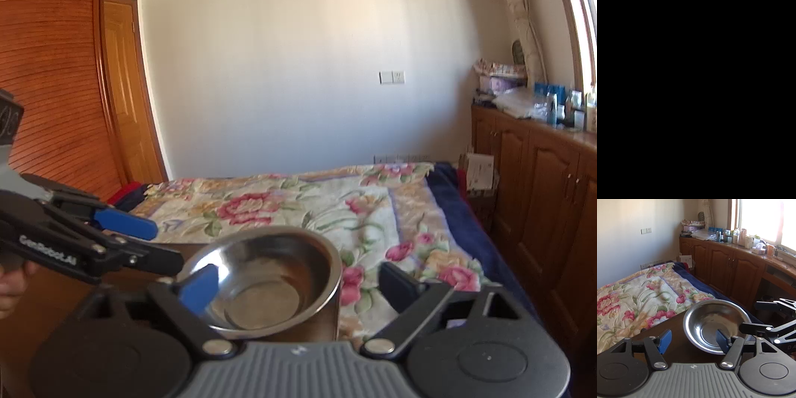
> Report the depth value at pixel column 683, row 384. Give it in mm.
43mm.
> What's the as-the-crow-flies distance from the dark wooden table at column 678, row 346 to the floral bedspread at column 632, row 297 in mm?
738mm.
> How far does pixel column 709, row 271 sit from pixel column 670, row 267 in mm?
637mm.
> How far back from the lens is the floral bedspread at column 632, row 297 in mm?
778mm.
